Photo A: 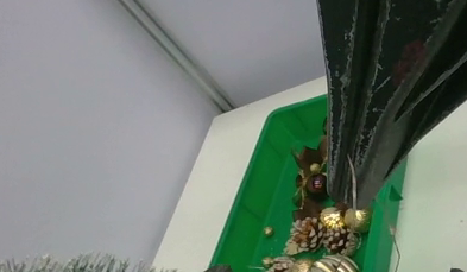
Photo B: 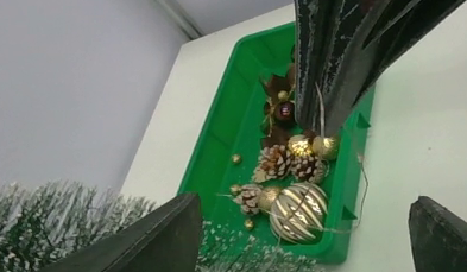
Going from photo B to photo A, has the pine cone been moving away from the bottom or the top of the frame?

The top.

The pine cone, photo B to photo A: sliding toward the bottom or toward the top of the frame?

Toward the bottom.

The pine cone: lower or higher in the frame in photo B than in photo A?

Higher.

